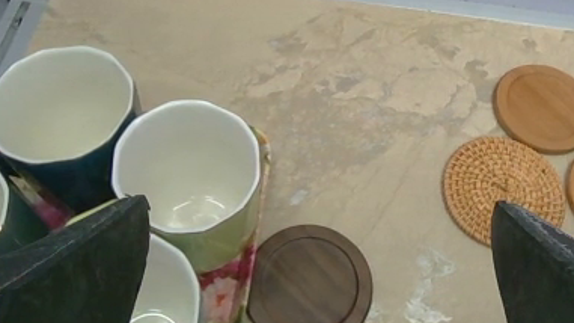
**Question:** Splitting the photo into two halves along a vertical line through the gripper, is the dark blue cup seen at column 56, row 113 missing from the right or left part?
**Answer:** right

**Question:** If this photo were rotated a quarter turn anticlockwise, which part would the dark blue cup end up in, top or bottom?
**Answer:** bottom

